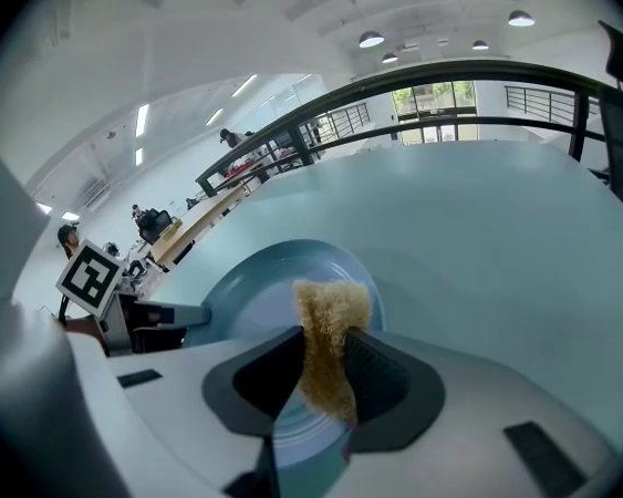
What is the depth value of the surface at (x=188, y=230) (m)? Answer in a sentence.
In camera coordinates, the surface at (x=188, y=230) has a depth of 0.916 metres.
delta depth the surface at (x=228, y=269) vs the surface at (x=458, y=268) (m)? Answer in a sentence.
Compared with the surface at (x=458, y=268), the surface at (x=228, y=269) is farther from the lens by 0.193 metres.
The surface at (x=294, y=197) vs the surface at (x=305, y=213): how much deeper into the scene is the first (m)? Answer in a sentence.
The surface at (x=294, y=197) is farther from the camera than the surface at (x=305, y=213) by 0.101 metres.
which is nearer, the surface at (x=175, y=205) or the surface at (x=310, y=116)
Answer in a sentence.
Of the two, the surface at (x=175, y=205) and the surface at (x=310, y=116), the one nearest the camera is the surface at (x=310, y=116).
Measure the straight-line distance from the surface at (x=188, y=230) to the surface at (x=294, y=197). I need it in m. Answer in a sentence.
The direct distance between the surface at (x=188, y=230) and the surface at (x=294, y=197) works out to 0.857 metres.
